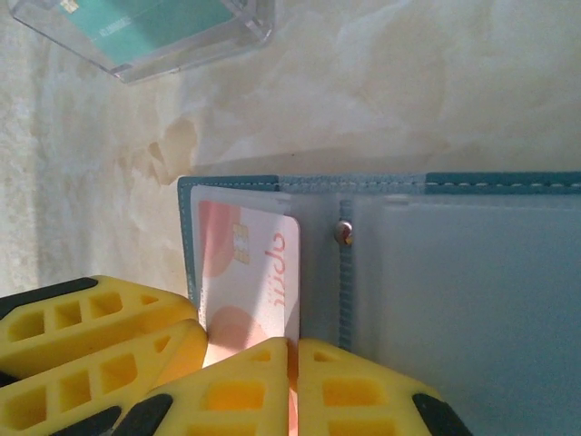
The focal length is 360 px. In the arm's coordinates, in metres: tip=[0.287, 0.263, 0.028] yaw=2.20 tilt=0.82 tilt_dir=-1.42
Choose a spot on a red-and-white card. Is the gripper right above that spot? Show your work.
Red-and-white card: at (245, 263)
Spot straight below the gripper: (333, 335)
Gap right in the image ≈ -0.019 m
Gap up in the image ≈ 0.021 m
Image right, in the arm's axes = (cos(yaw), sin(yaw)) = (cos(2.20), sin(2.20)) = (-0.589, 0.808)
Image up, in the arm's axes = (-sin(yaw), cos(yaw)) = (-0.808, -0.589)
Move = gap right × image right + gap up × image up = -0.019 × (-0.589, 0.808) + 0.021 × (-0.808, -0.589) = (-0.006, -0.028) m
New position = tip + move = (0.287, 0.263) + (-0.006, -0.028) = (0.281, 0.235) m
Distance to move = √((-0.006)² + (-0.028)²) = 0.029 m
Lined up (within 0.02 m)? 0.029 ≥ 0.02, so no
